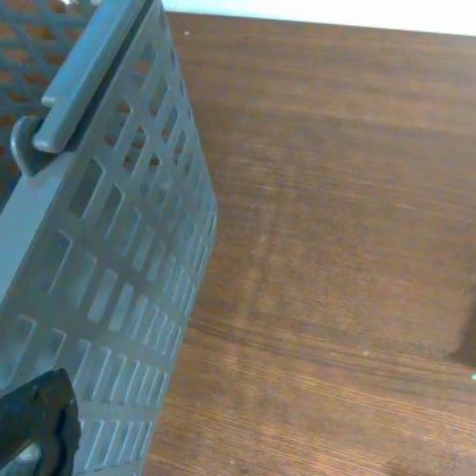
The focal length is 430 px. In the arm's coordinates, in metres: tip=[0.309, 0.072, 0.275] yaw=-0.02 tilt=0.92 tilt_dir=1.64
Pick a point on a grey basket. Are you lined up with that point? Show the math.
Grey basket: pixel (64, 238)
Spot straight below the gripper: (329, 435)
Gap right in the picture: about -0.101 m
Gap up in the picture: about 0.067 m
Picture right, in the arm's axes = (cos(yaw), sin(yaw)) = (cos(-0.02), sin(-0.02)) = (1.000, -0.020)
Picture up, in the arm's axes = (-sin(yaw), cos(yaw)) = (0.020, 1.000)
Move = gap right * picture right + gap up * picture up = -0.101 * (1.000, -0.020) + 0.067 * (0.020, 1.000) = (-0.100, 0.069) m
Goal = tip + move = (0.309, 0.072) + (-0.100, 0.069) = (0.209, 0.141) m
Distance to move = sqrt((-0.100)^2 + 0.069^2) = 0.121 m
Lined up (within 0.02 m)? 0.121 >= 0.02, so no
